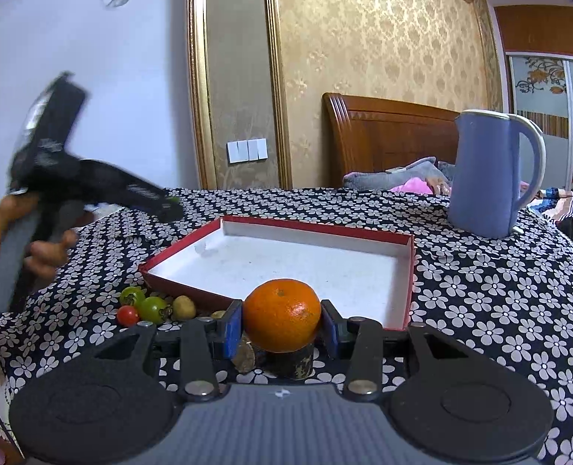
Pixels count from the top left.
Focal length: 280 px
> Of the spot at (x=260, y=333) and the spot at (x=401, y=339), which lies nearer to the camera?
the spot at (x=401, y=339)
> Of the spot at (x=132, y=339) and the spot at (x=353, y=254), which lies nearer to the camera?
the spot at (x=132, y=339)
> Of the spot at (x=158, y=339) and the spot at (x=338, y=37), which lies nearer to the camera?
the spot at (x=158, y=339)
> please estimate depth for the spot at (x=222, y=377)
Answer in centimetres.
20.1 centimetres
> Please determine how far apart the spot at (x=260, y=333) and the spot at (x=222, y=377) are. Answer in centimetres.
11.8 centimetres
